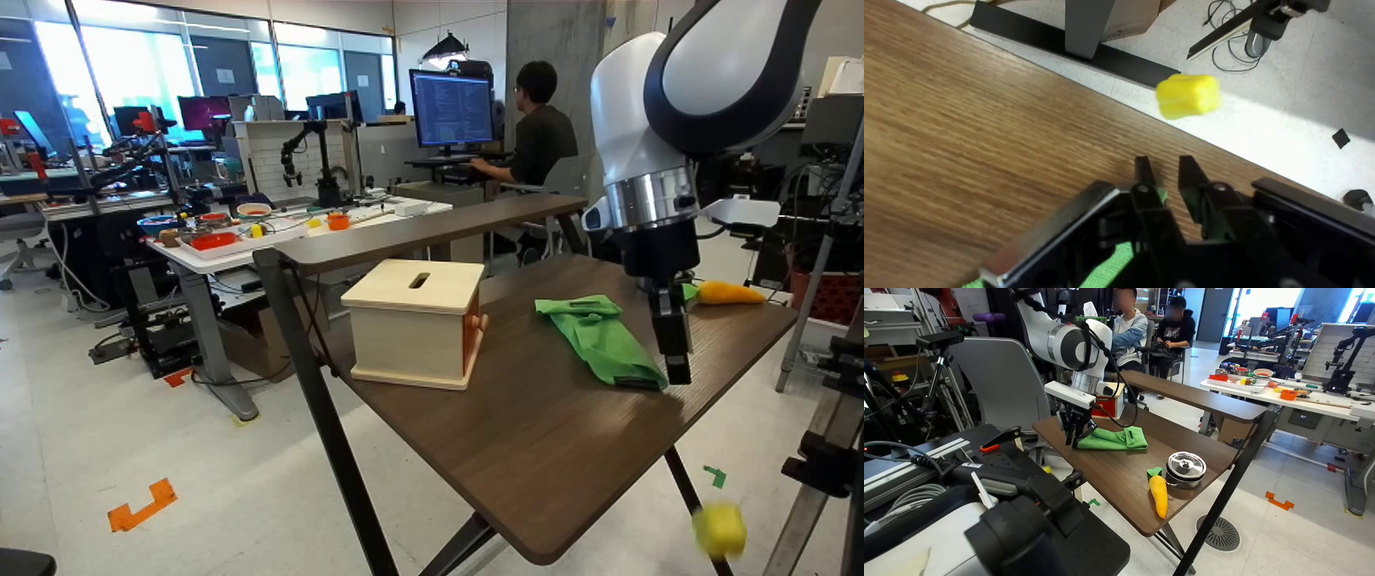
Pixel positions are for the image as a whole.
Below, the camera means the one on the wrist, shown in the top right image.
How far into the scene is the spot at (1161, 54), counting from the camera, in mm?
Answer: The camera is 918 mm from the spot at (1161, 54).
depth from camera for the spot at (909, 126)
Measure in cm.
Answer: Depth: 17.0 cm.
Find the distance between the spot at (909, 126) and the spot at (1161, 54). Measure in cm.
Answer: Approximately 83.5 cm.
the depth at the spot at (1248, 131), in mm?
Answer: The spot at (1248, 131) sits about 941 mm away.
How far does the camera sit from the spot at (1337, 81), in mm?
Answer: Roughly 995 mm from the viewpoint.
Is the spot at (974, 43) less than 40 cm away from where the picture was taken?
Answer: Yes
